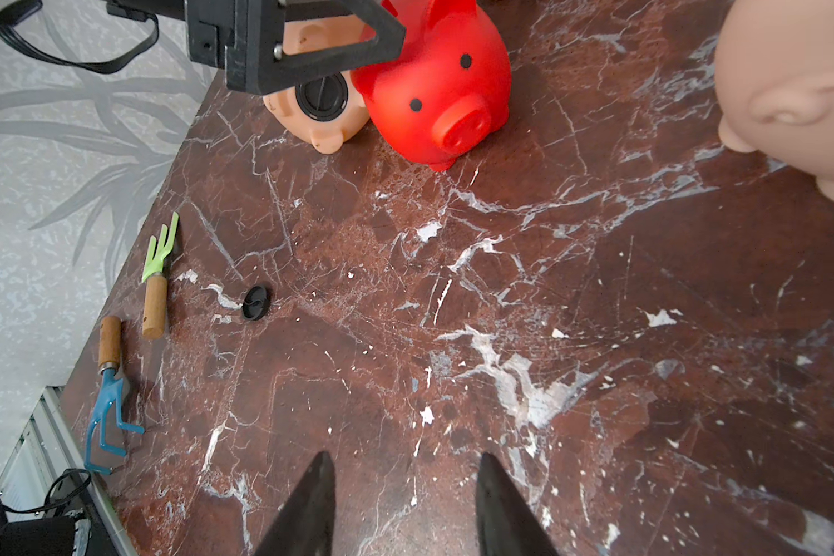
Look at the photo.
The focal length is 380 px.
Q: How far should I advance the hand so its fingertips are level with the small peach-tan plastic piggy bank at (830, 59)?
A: Roughly 75 millimeters
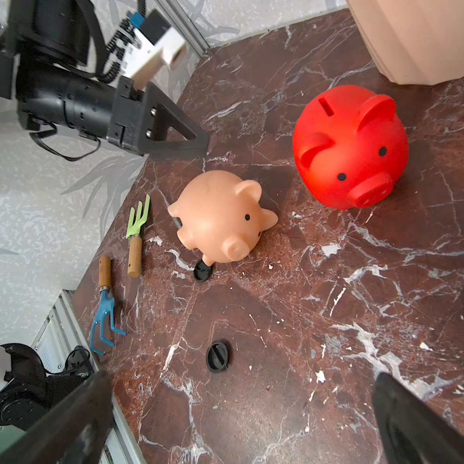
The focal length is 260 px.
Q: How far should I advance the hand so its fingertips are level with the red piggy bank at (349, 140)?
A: Roughly 170 millimeters
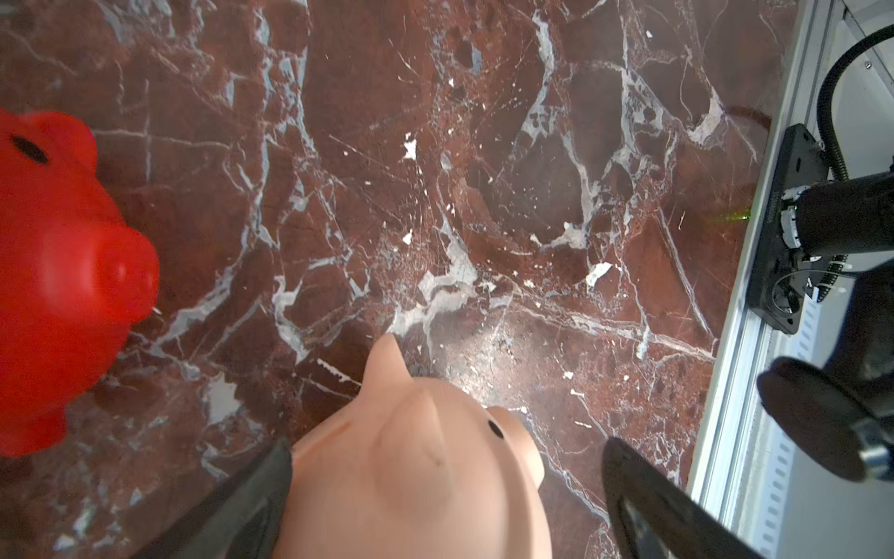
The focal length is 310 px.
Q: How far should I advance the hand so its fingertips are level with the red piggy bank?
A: Roughly 13 millimeters
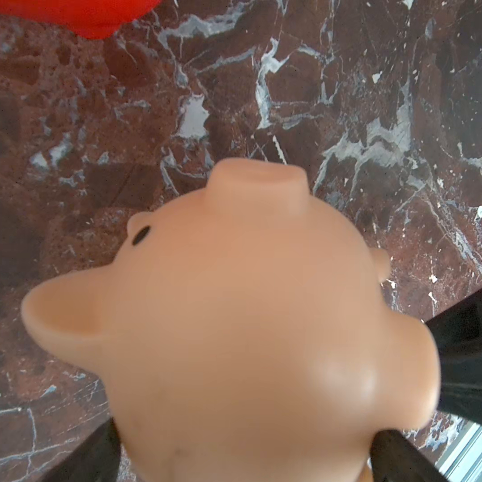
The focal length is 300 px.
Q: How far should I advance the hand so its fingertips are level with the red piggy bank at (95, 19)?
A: Roughly 63 millimeters
